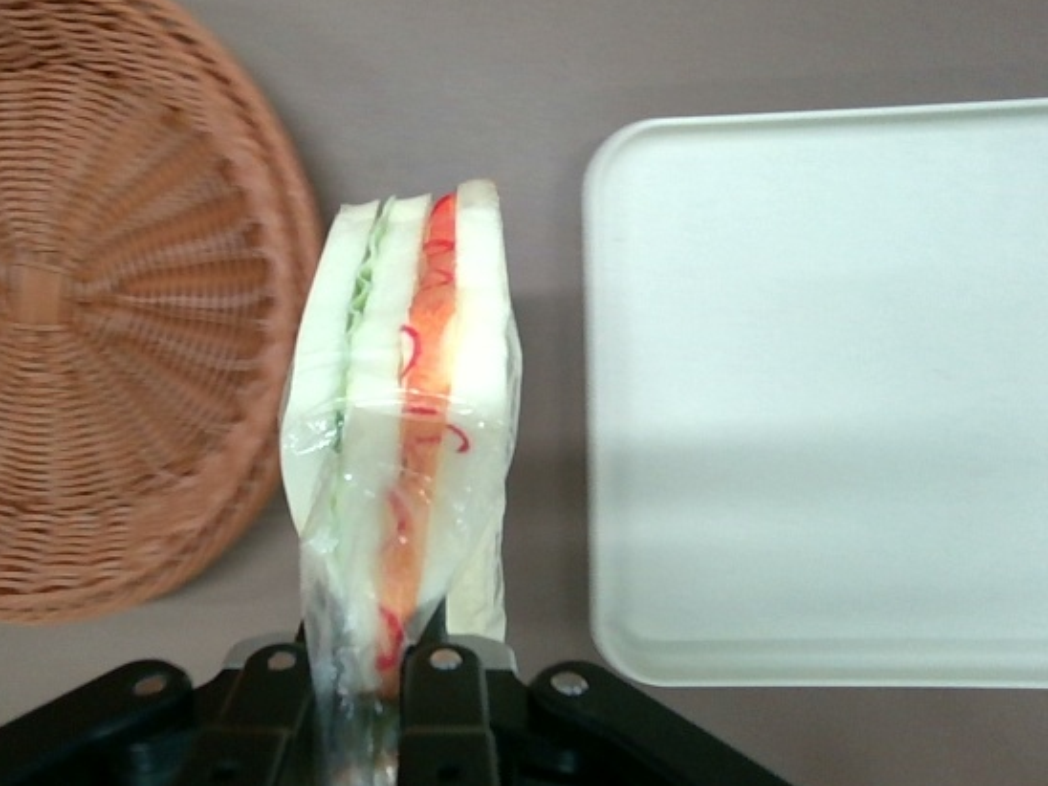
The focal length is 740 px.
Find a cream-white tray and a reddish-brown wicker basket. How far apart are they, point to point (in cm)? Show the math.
Cream-white tray: pixel (817, 393), depth ≈ 34.5 cm
Reddish-brown wicker basket: pixel (25, 276), depth ≈ 35.7 cm
Offset in the image plane ≈ 38.1 cm
Depth offset = 35.7 − 34.5 = 1.2 cm
Total distance = √(offset in the image plane² + depth offset²) = √(38.1² + 1.2²) = 38.1 cm
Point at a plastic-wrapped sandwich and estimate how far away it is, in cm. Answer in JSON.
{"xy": [404, 450], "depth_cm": 14.4}
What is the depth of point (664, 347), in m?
0.35
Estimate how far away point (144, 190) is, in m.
0.35
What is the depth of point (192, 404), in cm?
35.6
